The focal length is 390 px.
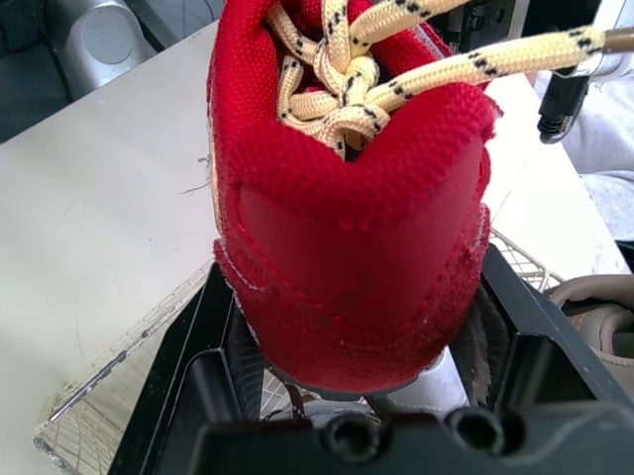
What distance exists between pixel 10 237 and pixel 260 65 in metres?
0.268

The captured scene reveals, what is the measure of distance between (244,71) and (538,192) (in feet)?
2.023

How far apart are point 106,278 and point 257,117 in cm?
26.2

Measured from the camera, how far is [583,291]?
0.210 metres

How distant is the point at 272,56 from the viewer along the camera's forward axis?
6.7 centimetres

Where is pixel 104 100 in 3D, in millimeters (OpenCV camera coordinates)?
(-163, -103, 291)

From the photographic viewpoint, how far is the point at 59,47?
1.335 ft

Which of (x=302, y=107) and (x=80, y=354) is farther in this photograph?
(x=80, y=354)

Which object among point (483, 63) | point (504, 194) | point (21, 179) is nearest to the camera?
point (483, 63)

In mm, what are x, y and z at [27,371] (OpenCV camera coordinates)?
(-187, 87, 245)

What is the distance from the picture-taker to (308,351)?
6.5cm

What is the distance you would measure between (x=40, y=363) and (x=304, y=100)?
0.277 m

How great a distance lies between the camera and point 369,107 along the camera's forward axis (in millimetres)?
61

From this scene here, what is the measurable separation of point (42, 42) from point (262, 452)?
0.533 meters

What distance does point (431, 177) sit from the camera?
54mm

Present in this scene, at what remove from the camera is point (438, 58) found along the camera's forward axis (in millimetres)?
64

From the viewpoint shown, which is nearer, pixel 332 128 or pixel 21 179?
pixel 332 128

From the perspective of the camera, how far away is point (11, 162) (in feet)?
0.838

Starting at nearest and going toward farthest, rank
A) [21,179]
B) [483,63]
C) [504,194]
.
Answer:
[483,63], [21,179], [504,194]

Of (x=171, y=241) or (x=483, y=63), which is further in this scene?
(x=171, y=241)

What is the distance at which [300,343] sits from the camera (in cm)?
6.5

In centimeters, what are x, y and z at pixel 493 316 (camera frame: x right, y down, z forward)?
(3.1, 1.4, 6.7)

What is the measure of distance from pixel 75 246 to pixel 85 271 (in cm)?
1.9
